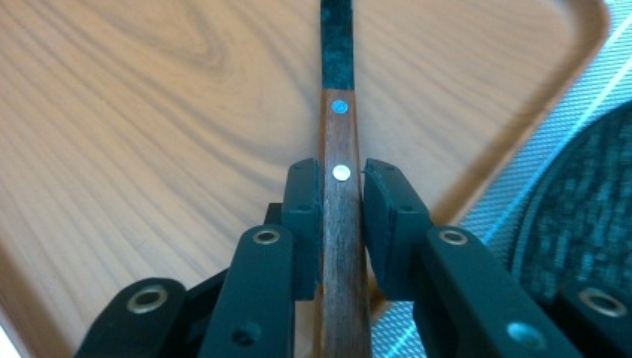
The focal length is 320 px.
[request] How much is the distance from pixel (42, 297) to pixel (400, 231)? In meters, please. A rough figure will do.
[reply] 0.13
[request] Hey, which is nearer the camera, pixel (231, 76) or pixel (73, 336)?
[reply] pixel (73, 336)
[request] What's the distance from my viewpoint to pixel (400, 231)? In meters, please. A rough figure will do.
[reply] 0.08
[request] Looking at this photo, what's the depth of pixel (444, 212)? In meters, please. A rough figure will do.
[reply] 0.12
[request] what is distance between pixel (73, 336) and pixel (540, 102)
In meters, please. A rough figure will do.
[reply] 0.20
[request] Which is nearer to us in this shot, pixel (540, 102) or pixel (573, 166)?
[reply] pixel (573, 166)
